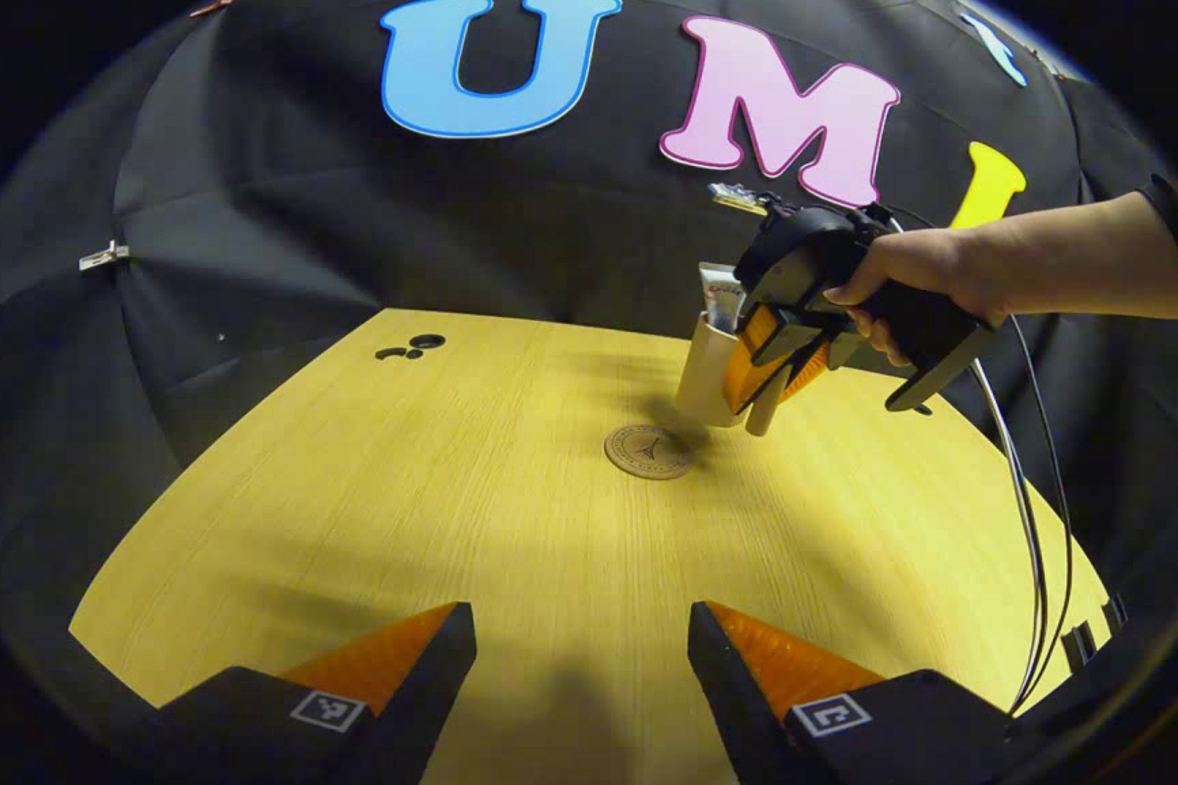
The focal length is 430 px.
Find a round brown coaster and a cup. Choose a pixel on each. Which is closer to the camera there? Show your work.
Round brown coaster: at (648, 451), depth ~ 43.0 cm
Cup: at (708, 376), depth ~ 38.7 cm
Compare the depths: 38.7 < 43.0
Closer: cup
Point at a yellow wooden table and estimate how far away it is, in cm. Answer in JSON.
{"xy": [427, 520], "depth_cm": 30.8}
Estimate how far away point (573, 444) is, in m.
0.424
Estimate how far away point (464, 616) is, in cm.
14.3
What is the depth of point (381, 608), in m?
0.231
